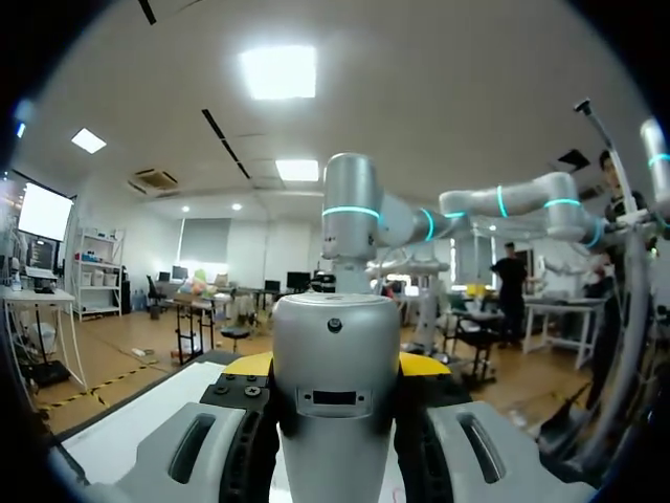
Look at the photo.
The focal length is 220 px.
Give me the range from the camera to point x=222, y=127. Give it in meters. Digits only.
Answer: 1.95
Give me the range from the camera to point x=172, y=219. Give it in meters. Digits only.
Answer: 4.43
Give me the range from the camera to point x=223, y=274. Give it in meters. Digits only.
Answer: 4.47
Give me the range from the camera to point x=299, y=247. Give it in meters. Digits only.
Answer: 5.01
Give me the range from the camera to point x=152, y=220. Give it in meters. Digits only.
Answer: 3.78
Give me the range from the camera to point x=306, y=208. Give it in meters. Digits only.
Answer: 4.53
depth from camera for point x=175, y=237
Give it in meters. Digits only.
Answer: 4.55
